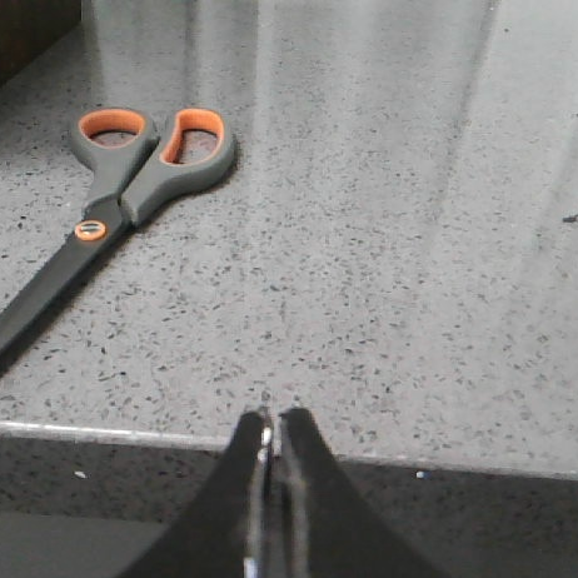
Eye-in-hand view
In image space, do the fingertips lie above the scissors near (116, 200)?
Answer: no
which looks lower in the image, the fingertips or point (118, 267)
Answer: the fingertips
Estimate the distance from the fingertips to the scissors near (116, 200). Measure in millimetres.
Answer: 156 millimetres
